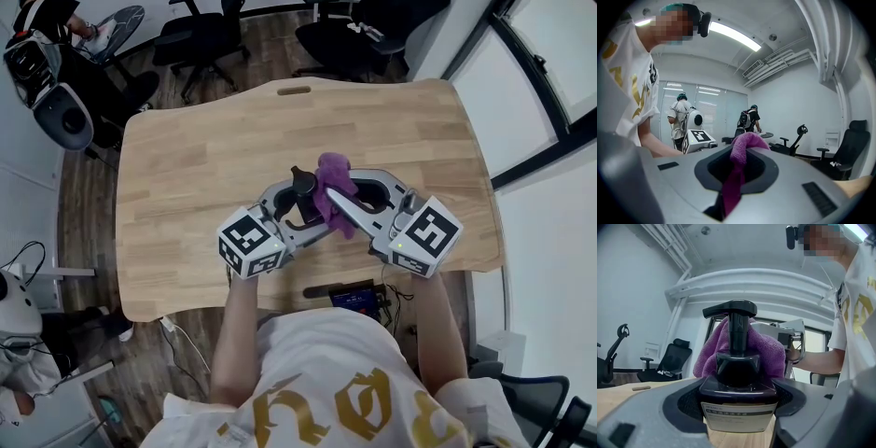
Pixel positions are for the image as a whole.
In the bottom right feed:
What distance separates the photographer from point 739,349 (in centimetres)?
8.9

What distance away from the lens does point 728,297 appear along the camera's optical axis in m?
1.379

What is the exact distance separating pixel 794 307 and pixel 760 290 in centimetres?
63.9

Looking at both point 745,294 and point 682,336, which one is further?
point 682,336

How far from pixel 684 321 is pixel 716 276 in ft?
3.960

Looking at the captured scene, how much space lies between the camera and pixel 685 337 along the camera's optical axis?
1.407 meters

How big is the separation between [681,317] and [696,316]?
0.495 metres

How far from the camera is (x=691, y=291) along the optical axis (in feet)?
4.070

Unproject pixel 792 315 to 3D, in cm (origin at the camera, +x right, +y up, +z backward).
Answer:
(91.1, 34.0, -105.5)

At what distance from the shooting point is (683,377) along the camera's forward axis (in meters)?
1.183

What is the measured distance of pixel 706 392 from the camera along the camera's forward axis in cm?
6.4

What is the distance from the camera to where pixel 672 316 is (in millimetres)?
1363

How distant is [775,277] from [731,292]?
73.6 centimetres

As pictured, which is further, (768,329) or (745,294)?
(745,294)

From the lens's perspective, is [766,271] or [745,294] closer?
[766,271]

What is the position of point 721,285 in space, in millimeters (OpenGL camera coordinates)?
(-230, 793, -1071)

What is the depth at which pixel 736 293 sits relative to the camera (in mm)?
1246

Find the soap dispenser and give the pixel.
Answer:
(737, 371)
